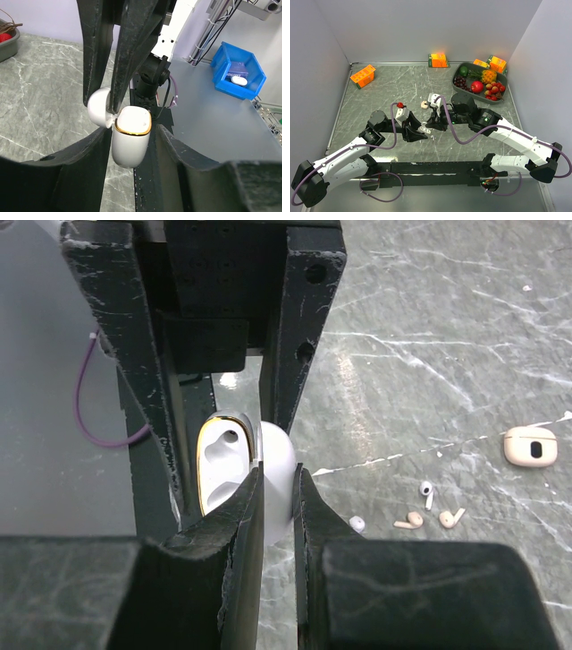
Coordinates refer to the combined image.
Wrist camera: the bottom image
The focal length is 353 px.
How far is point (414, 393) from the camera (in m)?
0.44
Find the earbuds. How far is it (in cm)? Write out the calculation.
Pixel: (410, 523)
Edge pixels: (394, 526), (422, 517)
Size in the image = √((422 - 394)² + (526 - 517)²) = 29 px
Physical size ≈ 3.1 cm
Distance from the camera = focal length × physical size / size in the image = 353 × 3.1 / 29 = 37.7 cm
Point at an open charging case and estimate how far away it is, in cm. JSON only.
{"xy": [223, 466], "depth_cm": 14.6}
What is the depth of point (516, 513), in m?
0.39
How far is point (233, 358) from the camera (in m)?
0.19
